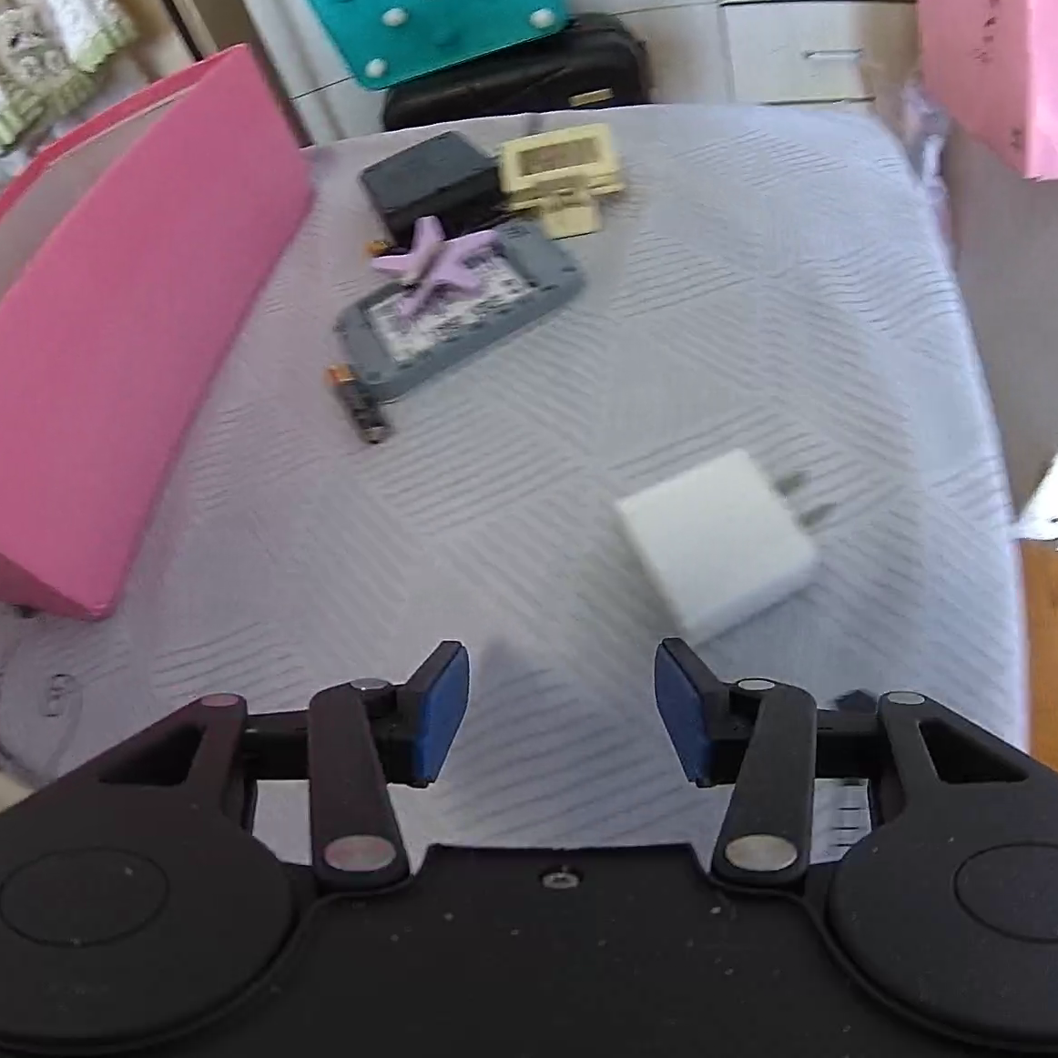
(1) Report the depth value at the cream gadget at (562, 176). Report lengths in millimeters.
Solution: 277 millimeters.
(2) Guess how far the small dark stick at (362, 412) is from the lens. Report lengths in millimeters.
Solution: 244 millimeters.
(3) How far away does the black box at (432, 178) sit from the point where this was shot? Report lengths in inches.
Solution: 11.8 inches.
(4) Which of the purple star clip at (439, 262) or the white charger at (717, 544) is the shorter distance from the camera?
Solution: The white charger.
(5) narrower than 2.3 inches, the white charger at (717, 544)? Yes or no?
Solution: Yes.
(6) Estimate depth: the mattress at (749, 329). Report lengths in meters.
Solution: 0.237 meters.
